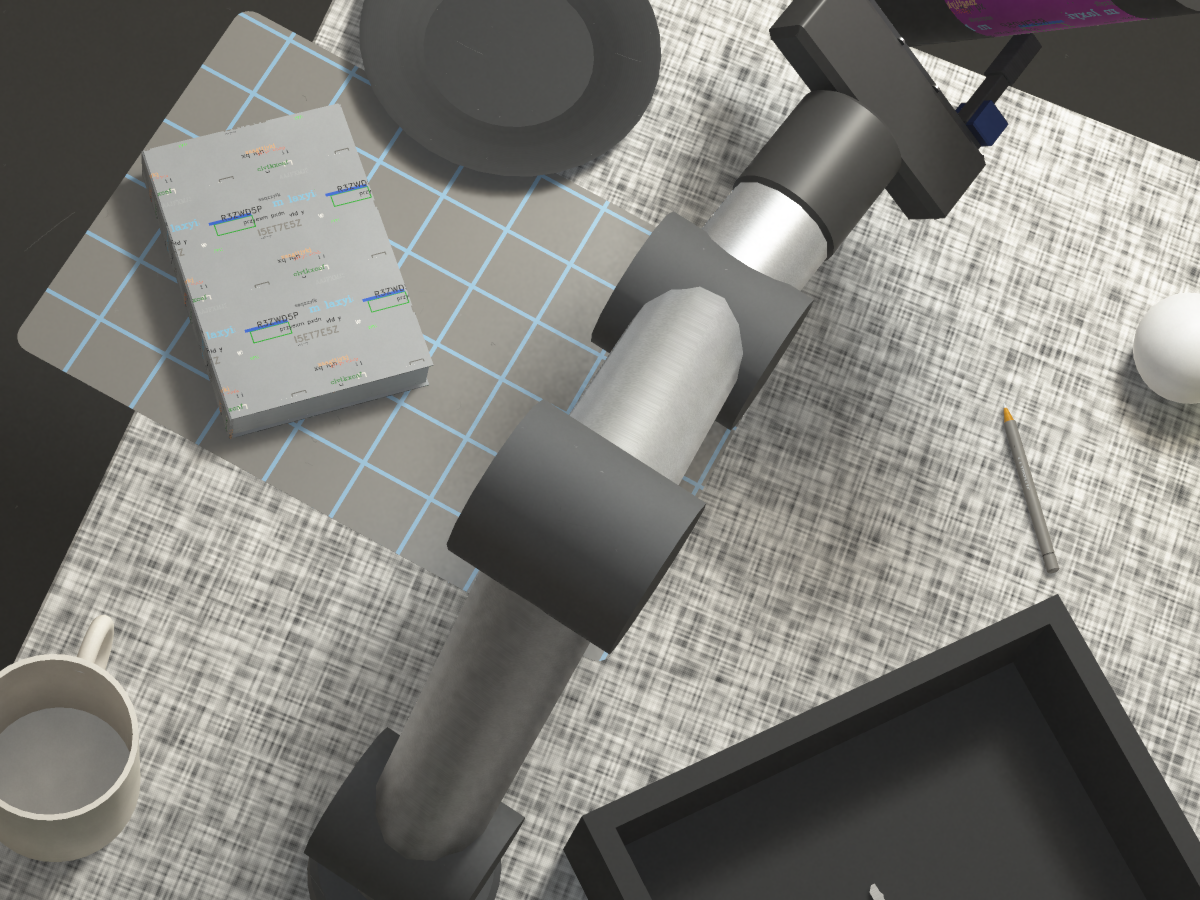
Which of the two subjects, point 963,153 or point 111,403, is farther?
point 111,403

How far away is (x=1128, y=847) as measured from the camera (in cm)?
152.6

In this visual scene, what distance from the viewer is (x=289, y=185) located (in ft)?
5.212

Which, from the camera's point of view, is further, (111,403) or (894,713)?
(111,403)

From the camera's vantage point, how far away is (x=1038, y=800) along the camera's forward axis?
154.4cm

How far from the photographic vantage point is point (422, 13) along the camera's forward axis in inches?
65.81

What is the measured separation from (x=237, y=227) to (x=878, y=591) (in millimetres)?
427

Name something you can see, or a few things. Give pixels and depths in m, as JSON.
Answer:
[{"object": "pen", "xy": [1030, 492], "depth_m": 1.610}]

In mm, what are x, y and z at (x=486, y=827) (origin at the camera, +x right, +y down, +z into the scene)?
(-57, 188, 1356)

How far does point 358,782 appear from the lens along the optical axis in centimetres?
136.1

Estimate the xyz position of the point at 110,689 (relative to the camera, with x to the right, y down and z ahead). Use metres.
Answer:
(-0.254, 0.124, 1.413)

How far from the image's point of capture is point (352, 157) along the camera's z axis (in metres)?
1.601

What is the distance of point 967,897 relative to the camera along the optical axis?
1.517 m

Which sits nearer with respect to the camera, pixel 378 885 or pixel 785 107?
pixel 378 885

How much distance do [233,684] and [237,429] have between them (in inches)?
5.89

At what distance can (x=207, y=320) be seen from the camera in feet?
5.084

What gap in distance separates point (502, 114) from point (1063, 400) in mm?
382

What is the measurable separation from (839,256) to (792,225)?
28.9 centimetres
